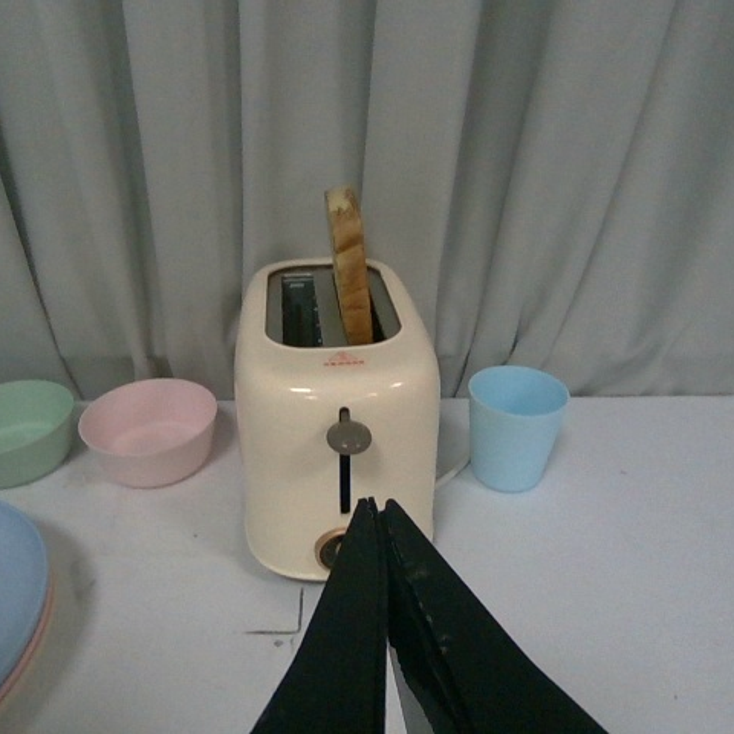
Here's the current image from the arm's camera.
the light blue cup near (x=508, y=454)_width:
6.5cm.
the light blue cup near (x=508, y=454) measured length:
10.2cm.
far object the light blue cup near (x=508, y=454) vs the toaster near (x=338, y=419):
The light blue cup.
